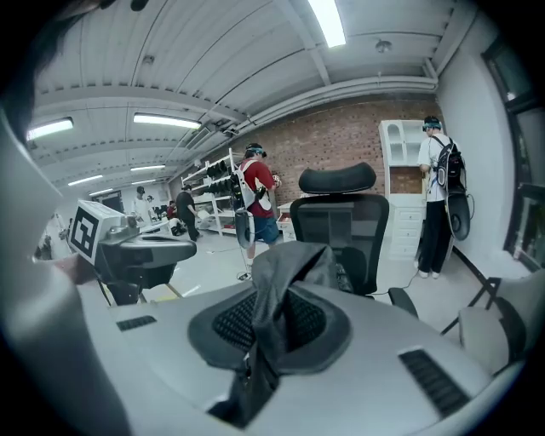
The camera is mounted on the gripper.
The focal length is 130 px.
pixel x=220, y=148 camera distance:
3.3 m.
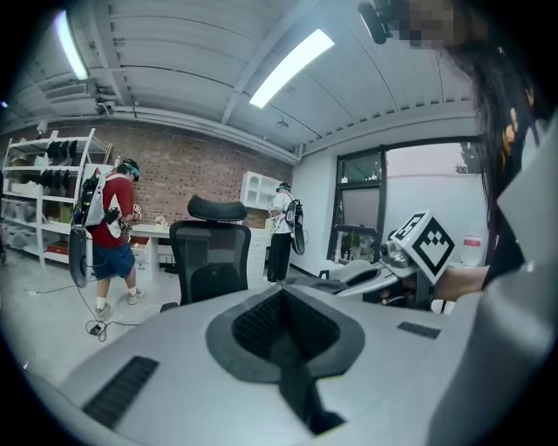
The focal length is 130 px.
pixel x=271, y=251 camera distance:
2.0 m.
